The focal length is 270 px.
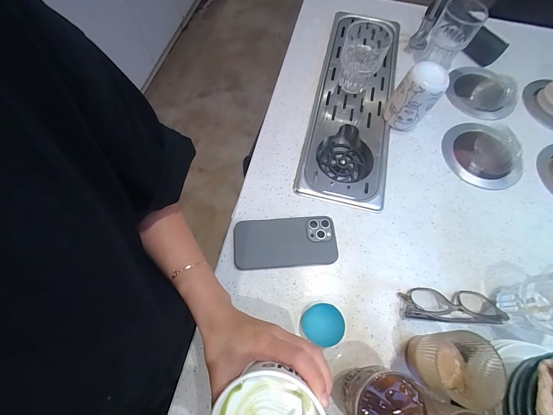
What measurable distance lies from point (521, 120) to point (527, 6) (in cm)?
87.1

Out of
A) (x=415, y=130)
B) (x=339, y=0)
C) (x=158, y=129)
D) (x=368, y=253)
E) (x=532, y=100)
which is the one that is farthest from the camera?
(x=339, y=0)

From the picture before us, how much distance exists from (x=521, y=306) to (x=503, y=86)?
17.77 inches

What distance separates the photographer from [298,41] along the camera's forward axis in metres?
0.657

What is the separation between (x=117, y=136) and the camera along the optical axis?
217 mm

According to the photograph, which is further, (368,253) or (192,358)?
(368,253)

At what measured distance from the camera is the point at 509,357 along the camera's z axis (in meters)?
0.347

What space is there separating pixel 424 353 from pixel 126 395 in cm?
35.0

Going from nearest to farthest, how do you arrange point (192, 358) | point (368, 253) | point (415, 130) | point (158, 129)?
point (158, 129) < point (192, 358) < point (368, 253) < point (415, 130)

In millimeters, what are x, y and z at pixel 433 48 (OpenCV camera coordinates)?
(343, -348, 590)

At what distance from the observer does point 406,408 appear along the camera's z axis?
28.5 centimetres

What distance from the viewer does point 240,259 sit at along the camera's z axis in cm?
42.5

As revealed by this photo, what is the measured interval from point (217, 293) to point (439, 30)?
68.3 centimetres

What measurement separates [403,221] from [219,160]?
44.66 inches

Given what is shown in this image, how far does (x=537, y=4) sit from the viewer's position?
101.1 cm

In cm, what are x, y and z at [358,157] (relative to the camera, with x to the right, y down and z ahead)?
(16.5, -10.0, 54.3)

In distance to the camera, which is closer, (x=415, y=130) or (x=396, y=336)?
(x=396, y=336)

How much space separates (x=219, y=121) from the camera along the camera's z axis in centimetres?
153.1

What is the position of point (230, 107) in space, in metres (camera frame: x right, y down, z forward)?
(-0.264, -0.572, 1.549)

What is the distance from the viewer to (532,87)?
23.53 inches

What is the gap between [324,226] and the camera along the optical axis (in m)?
0.444

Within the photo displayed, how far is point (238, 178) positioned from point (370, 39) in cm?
89.6
